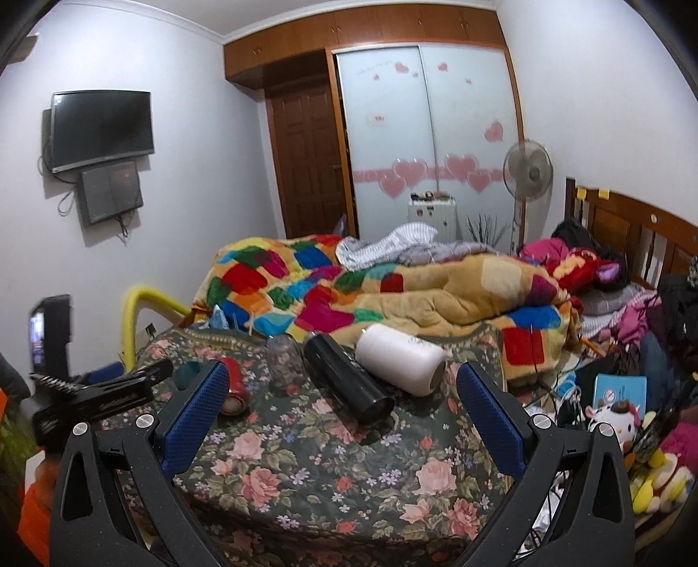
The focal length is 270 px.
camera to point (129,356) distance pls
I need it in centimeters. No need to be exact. Roughly 108 cm.
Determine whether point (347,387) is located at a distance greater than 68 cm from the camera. no
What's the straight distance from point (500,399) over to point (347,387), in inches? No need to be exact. About 12 in apart.
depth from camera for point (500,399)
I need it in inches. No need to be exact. I'd estimate 3 in.
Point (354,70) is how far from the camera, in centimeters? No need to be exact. Close to 169 cm.
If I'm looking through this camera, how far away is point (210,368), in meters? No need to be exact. About 0.10 m.
